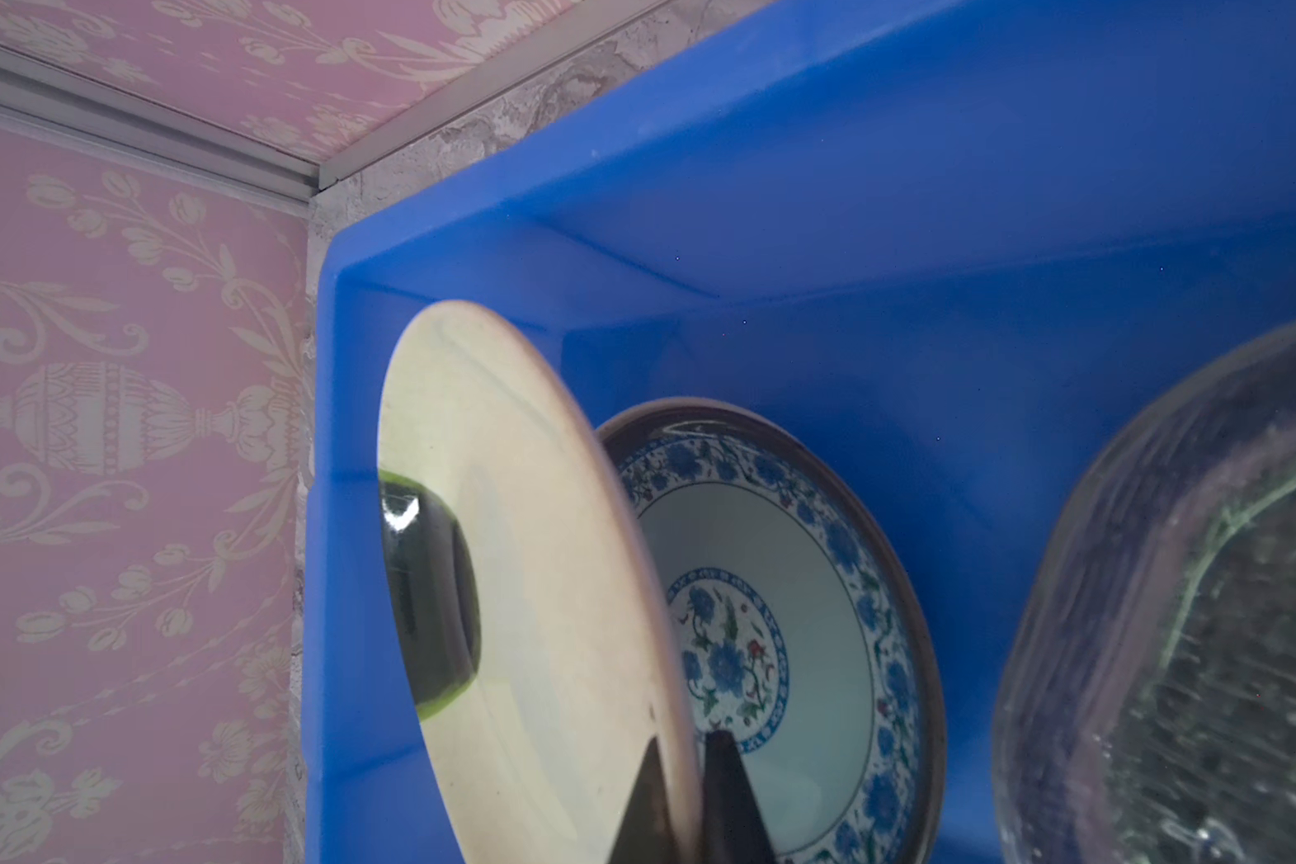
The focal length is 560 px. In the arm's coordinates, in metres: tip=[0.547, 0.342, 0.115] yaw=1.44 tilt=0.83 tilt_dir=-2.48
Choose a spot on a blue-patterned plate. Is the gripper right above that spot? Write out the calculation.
Blue-patterned plate: pixel (810, 671)
Where the gripper would land: (847, 668)
Error right in the image ≈ -0.012 m
Error up in the image ≈ -0.004 m
Image right, in the arm's axes = (cos(yaw), sin(yaw)) = (cos(1.44), sin(1.44)) = (0.130, 0.991)
Image up, in the arm's axes = (-sin(yaw), cos(yaw)) = (-0.991, 0.130)
Move = error right × image right + error up × image up = -0.012 × (0.130, 0.991) + (-0.004) × (-0.991, 0.130) = (0.002, -0.012) m
Goal = tip + move = (0.547, 0.342) + (0.002, -0.012) = (0.549, 0.330) m
Distance to move = √(0.002² + (-0.012)²) = 0.012 m
Lined up (within 0.02 m)? 0.012 < 0.02, so yes
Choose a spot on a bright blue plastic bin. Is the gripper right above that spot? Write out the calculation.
Bright blue plastic bin: pixel (959, 200)
Where the gripper would land: (847, 668)
Error right in the image ≈ 0.037 m
Error up in the image ≈ 0.100 m
Image right, in the arm's axes = (cos(yaw), sin(yaw)) = (cos(1.44), sin(1.44)) = (0.130, 0.991)
Image up, in the arm's axes = (-sin(yaw), cos(yaw)) = (-0.991, 0.130)
Move = error right × image right + error up × image up = 0.037 × (0.130, 0.991) + 0.100 × (-0.991, 0.130) = (-0.094, 0.050) m
Goal = tip + move = (0.547, 0.342) + (-0.094, 0.050) = (0.453, 0.392) m
Distance to move = √((-0.094)² + 0.050²) = 0.106 m
Lined up (within 0.02 m)? 0.106 ≥ 0.02, so no
